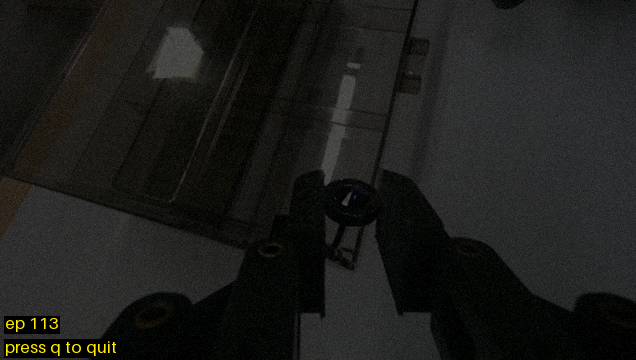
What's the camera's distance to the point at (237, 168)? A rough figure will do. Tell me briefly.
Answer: Estimated at 19 cm.
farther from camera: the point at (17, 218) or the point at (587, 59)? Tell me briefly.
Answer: It's the point at (17, 218).
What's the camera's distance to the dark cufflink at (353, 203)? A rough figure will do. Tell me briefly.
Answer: Depth: 10 cm.
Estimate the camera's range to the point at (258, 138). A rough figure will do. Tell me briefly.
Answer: It's about 21 cm away.
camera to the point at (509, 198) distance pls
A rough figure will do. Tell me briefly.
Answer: Roughly 22 cm.
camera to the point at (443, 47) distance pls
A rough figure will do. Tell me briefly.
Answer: About 27 cm.
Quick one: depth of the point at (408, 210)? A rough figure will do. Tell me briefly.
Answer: Approximately 8 cm.
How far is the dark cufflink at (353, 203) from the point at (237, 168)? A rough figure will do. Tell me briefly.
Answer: Close to 11 cm.
